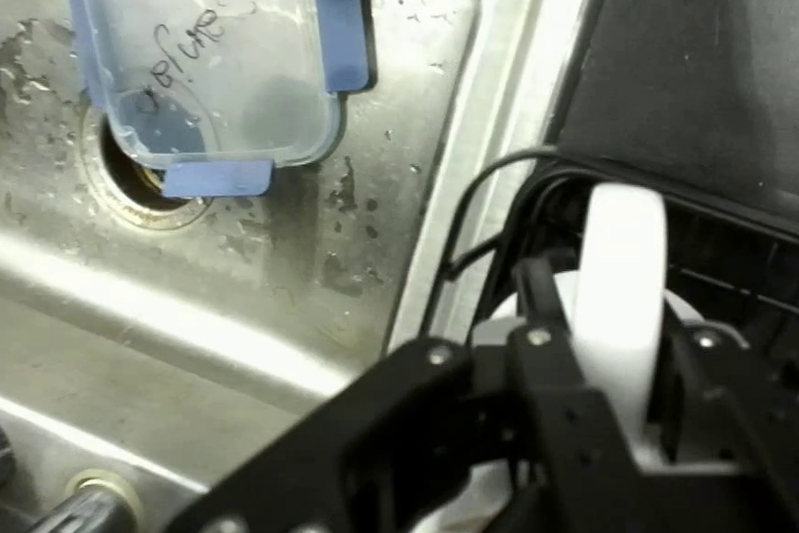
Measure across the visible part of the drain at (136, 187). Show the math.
Real size ≈ 9.7 cm
Edges: (82, 142), (183, 225)
Size in pixels = √((183 - 82)² + (225 - 142)²) = 131 px
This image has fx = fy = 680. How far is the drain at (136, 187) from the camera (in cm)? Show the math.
Distance from the camera = focal length × real size / size in pixels = 680 × 9.7 / 131 = 50.4 cm
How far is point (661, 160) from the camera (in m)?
0.28
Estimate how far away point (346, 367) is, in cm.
50.1
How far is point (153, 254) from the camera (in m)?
0.51
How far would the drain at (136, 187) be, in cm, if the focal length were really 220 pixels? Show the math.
Distance from the camera = focal length × real size / size in pixels = 220 × 9.7 / 131 = 16.3 cm
